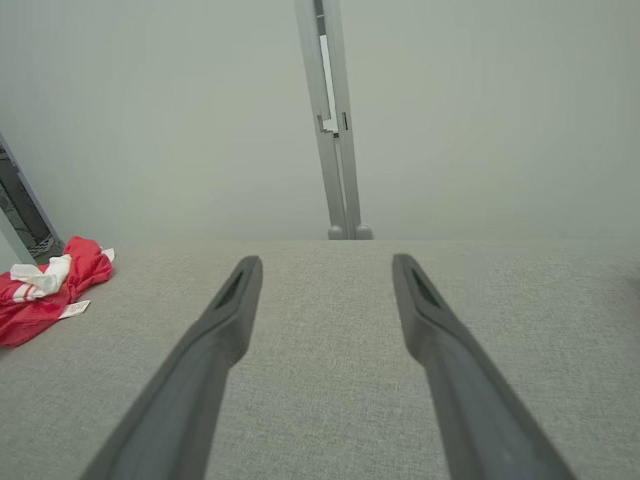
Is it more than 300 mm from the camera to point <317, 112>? yes
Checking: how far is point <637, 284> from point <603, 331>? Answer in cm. 9 cm or so.
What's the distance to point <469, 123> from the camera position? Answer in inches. Somewhere near 25 in.
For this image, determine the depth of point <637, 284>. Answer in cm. About 31 cm from the camera.
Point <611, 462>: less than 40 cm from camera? yes
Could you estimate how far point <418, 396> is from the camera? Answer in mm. Close to 239 mm.
